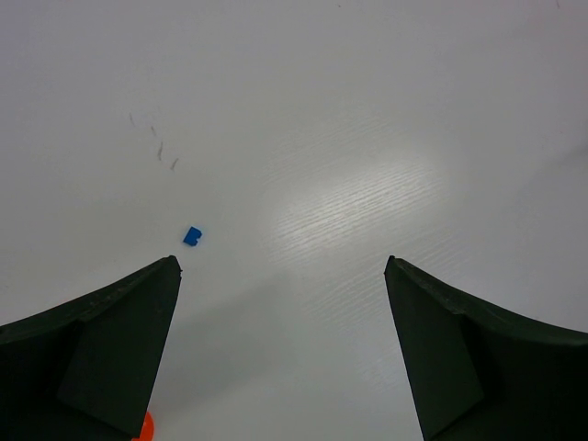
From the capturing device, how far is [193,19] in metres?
0.349

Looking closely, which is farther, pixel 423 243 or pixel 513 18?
pixel 513 18

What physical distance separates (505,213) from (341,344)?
22.0 cm

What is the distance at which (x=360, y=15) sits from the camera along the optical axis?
1.229ft

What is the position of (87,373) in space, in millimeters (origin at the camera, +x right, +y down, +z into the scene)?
(-50, 36, 85)

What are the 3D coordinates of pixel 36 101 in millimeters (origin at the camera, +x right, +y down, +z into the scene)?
(-236, -108, 321)

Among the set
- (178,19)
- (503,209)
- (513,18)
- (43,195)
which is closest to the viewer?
(43,195)

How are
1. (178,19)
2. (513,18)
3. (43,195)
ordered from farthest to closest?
(513,18)
(178,19)
(43,195)

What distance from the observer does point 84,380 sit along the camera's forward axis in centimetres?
8.4

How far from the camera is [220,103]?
34.5 centimetres

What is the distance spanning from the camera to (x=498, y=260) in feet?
1.211

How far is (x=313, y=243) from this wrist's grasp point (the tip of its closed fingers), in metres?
0.196

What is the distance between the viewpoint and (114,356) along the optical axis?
0.319 feet

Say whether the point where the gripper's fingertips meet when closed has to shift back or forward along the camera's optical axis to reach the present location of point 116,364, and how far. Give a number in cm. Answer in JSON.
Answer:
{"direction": "back", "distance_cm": 5.1}

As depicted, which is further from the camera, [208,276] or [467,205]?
[467,205]

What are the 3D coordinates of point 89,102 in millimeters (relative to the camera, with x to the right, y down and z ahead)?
(-191, -109, 328)

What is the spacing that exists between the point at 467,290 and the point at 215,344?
25.1 cm

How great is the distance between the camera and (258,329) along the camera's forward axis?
0.329 metres

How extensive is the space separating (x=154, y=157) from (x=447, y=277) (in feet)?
1.006

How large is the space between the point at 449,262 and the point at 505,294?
0.069 m

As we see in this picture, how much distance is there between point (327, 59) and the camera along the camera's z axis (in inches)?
14.35

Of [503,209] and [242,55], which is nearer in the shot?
[242,55]

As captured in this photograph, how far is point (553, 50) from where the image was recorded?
40.4 centimetres

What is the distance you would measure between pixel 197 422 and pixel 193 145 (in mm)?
249

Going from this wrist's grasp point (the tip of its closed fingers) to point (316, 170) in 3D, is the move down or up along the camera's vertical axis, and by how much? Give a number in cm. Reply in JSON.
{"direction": "up", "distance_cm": 6.8}

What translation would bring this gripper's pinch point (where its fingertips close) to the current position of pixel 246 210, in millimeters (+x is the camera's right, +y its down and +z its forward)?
(-41, -28, 189)

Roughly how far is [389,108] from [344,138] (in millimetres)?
59
